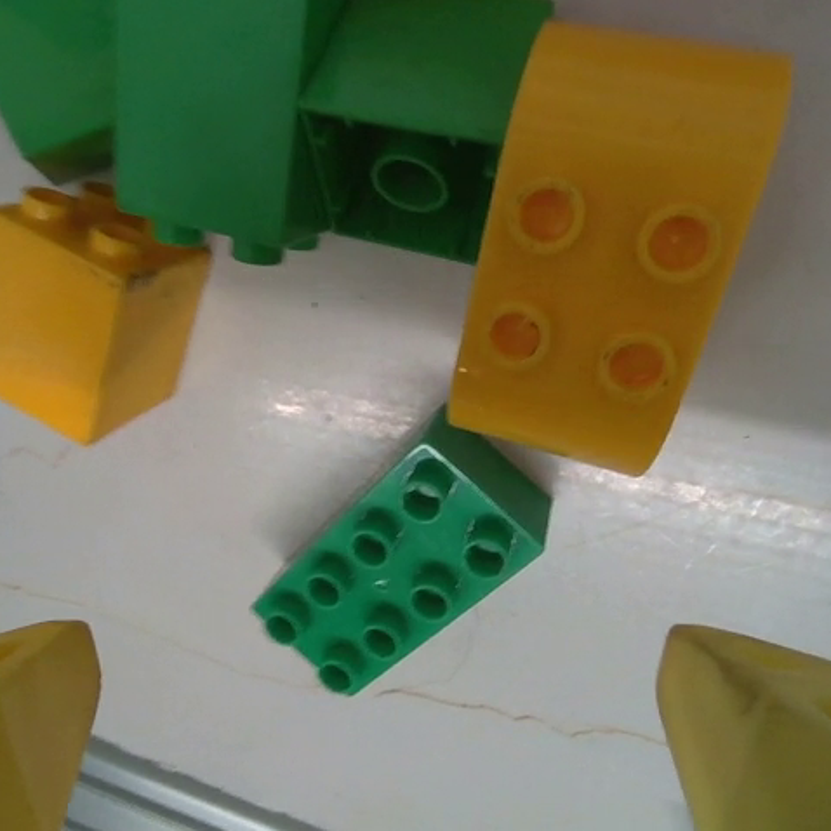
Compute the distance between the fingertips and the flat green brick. 47 millimeters
